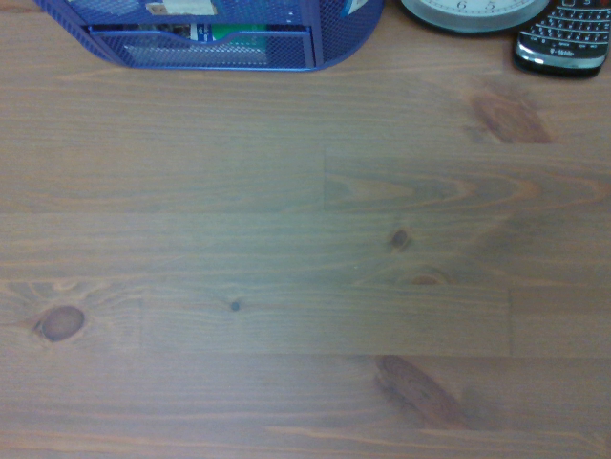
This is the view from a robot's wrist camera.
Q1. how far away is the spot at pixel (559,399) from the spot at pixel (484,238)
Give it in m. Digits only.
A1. 0.127

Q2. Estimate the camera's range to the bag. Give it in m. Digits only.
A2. not visible

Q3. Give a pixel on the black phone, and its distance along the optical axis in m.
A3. (563,39), 0.445 m

